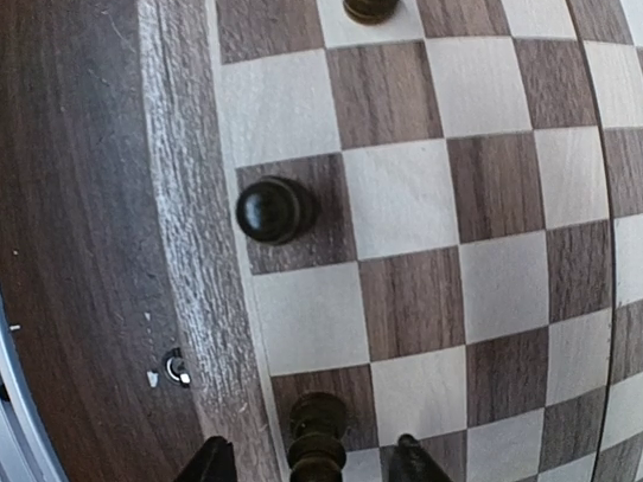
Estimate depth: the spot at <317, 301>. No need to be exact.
11 cm
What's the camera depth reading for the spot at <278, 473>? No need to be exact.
12 cm
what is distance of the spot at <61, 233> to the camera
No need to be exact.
13 cm
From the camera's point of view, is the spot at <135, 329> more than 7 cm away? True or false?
True
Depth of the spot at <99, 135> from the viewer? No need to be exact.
13 cm
